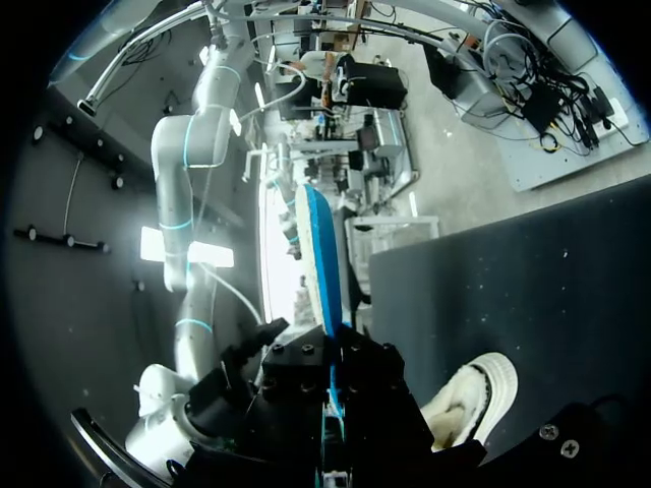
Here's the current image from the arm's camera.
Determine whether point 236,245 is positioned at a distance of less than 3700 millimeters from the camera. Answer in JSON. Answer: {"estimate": false}
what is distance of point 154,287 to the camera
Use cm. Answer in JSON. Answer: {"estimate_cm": 203.0}
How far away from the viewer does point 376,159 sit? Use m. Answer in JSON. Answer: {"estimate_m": 2.185}
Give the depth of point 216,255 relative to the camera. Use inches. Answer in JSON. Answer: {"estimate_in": 110.1}
